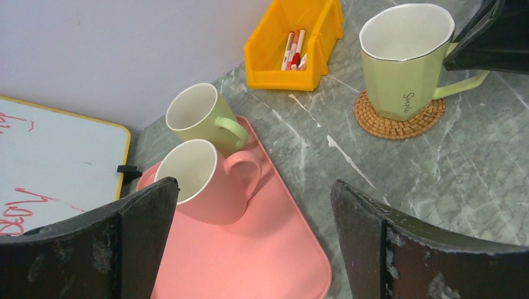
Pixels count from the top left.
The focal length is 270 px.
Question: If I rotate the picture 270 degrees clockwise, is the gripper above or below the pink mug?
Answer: Above.

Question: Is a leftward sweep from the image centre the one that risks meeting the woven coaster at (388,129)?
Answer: No.

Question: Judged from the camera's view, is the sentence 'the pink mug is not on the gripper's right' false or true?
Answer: True.

